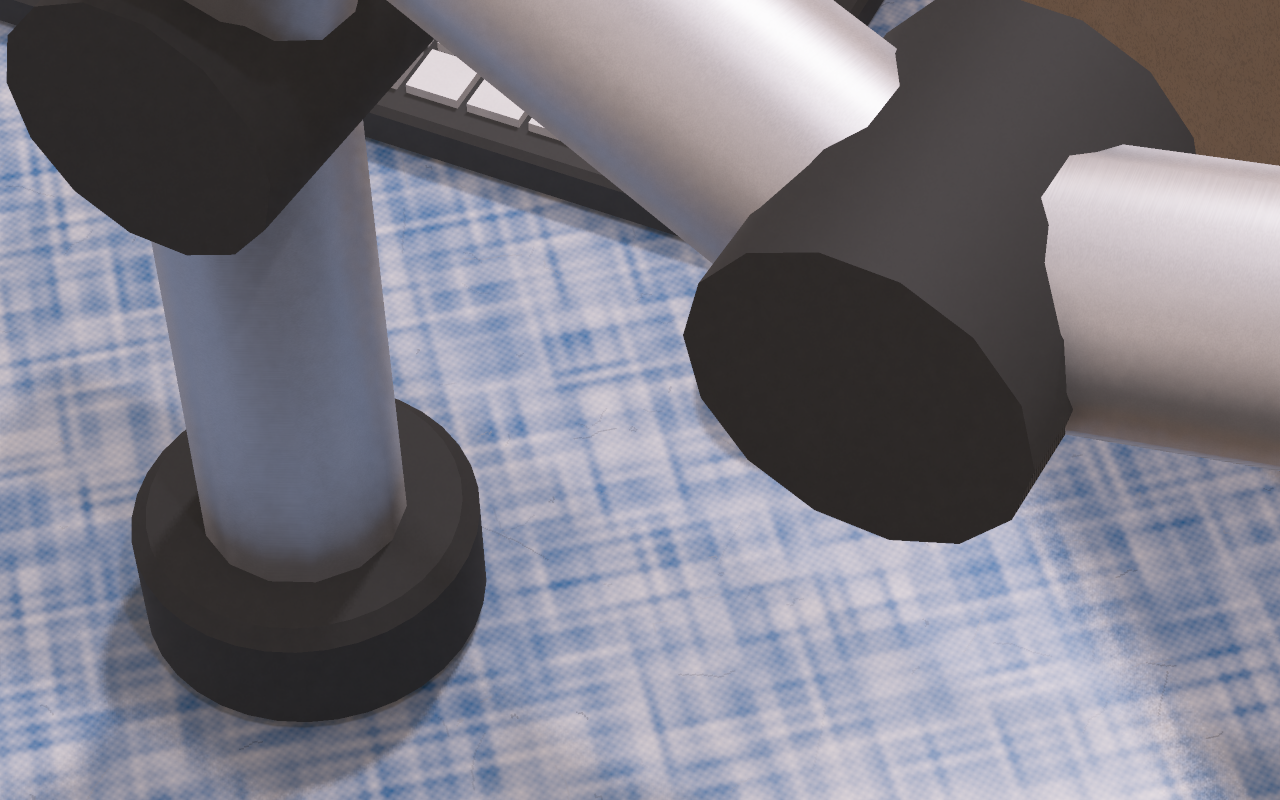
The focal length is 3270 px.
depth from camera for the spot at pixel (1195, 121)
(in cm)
82
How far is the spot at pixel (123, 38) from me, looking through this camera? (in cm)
63
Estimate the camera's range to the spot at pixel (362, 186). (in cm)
70
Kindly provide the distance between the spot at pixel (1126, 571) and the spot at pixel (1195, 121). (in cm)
11
